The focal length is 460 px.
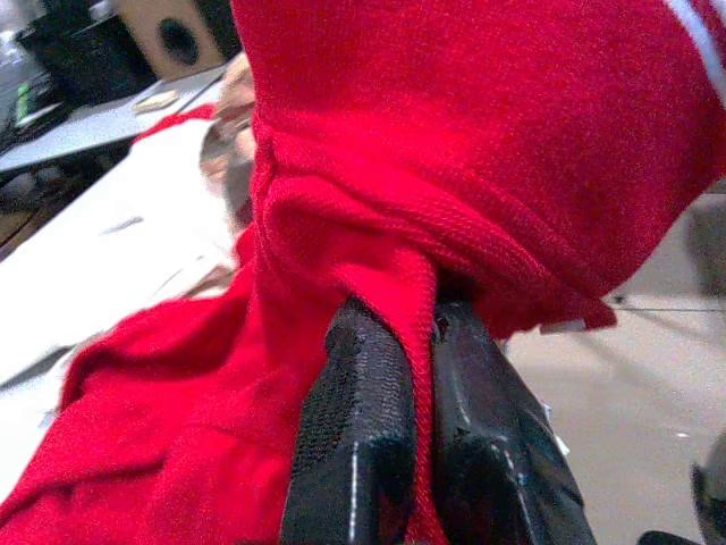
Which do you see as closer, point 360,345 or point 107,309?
point 360,345

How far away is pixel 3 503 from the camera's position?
24.6 centimetres

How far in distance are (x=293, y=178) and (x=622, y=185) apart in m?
0.063

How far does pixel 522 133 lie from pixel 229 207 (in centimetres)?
32.3

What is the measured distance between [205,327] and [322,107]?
0.702ft

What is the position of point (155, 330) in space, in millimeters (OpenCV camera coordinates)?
(-135, 36, 293)

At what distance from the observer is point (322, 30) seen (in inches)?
3.39

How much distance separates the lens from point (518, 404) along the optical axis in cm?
6.1

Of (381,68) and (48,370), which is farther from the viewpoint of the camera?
(48,370)

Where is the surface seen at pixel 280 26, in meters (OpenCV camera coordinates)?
(-0.017, -0.049, 0.090)

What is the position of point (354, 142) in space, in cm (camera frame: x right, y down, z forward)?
(-0.2, -2.6, 8.8)

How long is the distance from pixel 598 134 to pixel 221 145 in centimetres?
38.3

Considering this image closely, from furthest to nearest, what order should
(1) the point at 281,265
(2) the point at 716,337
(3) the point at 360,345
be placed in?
(2) the point at 716,337
(1) the point at 281,265
(3) the point at 360,345

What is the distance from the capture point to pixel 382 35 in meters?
0.082

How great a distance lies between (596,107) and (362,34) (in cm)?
4.3

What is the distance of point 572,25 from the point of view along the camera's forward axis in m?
0.073

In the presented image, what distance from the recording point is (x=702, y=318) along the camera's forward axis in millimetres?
962

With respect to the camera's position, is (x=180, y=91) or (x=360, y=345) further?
(x=180, y=91)

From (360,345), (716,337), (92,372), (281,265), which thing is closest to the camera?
(360,345)

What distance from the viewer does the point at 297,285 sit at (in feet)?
0.352

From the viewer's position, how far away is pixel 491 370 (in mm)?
64

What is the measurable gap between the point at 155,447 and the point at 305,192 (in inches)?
8.31

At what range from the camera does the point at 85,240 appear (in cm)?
44.8
